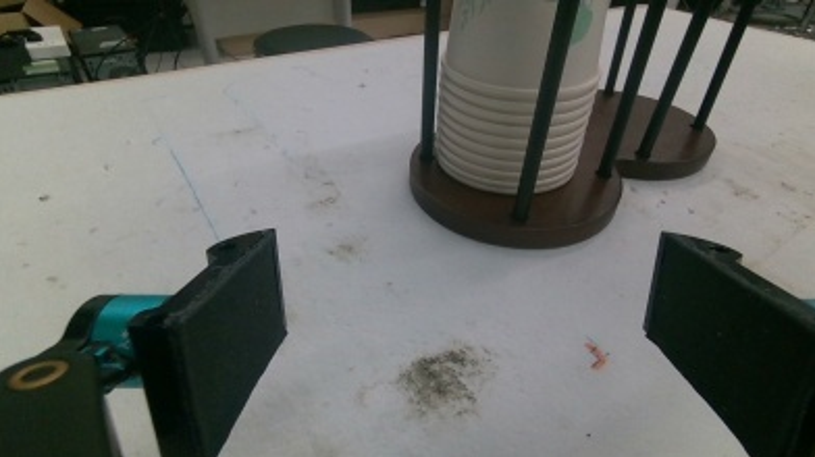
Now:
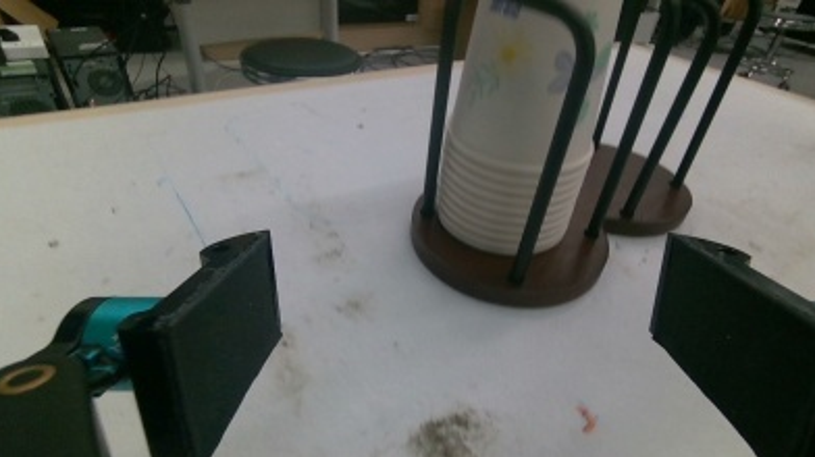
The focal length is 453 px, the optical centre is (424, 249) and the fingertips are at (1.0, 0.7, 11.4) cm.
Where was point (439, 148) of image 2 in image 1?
[435, 86]
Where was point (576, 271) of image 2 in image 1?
[586, 210]
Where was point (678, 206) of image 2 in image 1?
[701, 147]
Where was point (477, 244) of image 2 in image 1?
[476, 183]
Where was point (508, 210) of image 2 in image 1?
[506, 142]
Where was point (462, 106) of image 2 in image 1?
[454, 32]
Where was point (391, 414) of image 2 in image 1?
[381, 351]
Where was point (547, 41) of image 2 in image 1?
out of view
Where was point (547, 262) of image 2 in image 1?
[554, 201]
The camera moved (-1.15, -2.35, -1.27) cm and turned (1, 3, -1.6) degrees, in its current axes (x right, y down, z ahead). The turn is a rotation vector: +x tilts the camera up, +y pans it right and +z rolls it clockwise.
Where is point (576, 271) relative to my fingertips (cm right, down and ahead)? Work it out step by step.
Same point in image 1: (586, 210)
Lens distortion: small
Corrected for the turn = (586, 210) rotated by (-1, -3, 1.6) degrees = (560, 223)
Shift in y = 223 - 271 = -48 px
Pixels from centre = 223 - 249 = -26 px
Depth = (focal length · move down - pixels from centre · move ahead) / shift = (453 · (-2.35) - (-26) · (-1.27)) / (-48) = (-1064.55 - 33.02) / (-48) = -1097.57 / (-48) = 22.9 cm
Right of the camera = (x - centre x) · depth / focal length = (576 - 424) · 22.9 / 453 = 7.7 cm
Down from the camera = (y - centre y) · depth / focal length = (271 - 249) · 22.9 / 453 = 1.1 cm
Offset = (right, down, depth) - fingertips = (7.7, 1.1, 22.9) - (1.0, 0.7, 11.4) = (6.7, 0.4, 11.5) cm
Between the fingers? no
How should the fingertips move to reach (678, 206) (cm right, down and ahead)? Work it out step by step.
Same point in image 1: (701, 147)
Lens distortion: small
Corrected for the turn = (701, 147) rotated by (-1, -3, 1.6) degrees = (671, 165)
Shift in y = 165 - 206 = -41 px
Pixels from centre = 165 - 249 = -84 px
Depth = (focal length · move down - pixels from centre · move ahead) / shift = (453 · (-2.35) - (-84) · (-1.27)) / (-41) = (-1064.55 - 106.68) / (-41) = -1171.23 / (-41) = 28.6 cm
Right of the camera = (x - centre x) · depth / focal length = (678 - 424) · 28.6 / 453 = 16.0 cm
Down from the camera = (y - centre y) · depth / focal length = (206 - 249) · 28.6 / 453 = -2.7 cm
Offset = (right, down, depth) - fingertips = (16.0, -2.7, 28.6) - (1.0, 0.7, 11.4) = (15.0, -3.4, 17.2) cm
Between the fingers? no
